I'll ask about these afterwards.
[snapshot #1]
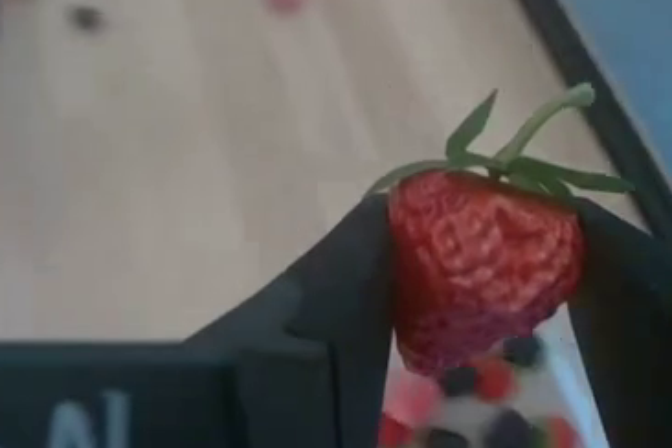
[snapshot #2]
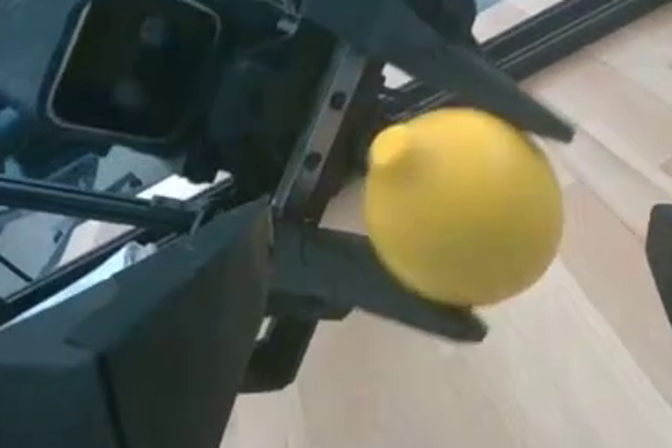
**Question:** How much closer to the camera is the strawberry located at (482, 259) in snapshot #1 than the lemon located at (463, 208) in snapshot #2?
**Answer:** 3.8 centimetres

